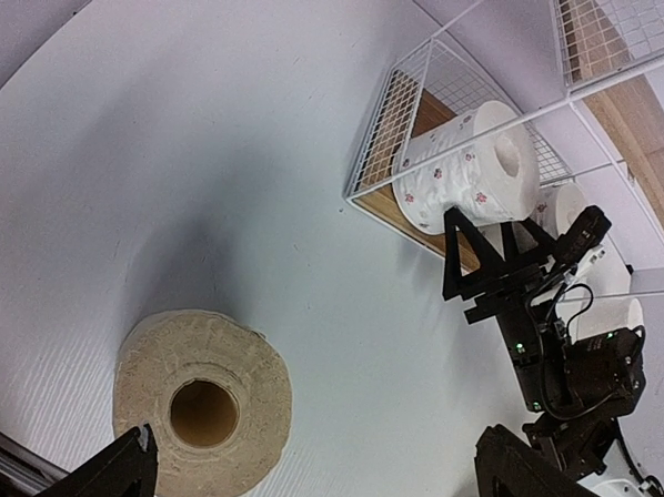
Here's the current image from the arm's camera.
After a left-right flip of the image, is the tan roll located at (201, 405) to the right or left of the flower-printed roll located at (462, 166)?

right

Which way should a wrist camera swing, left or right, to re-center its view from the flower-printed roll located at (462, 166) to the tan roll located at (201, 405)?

left

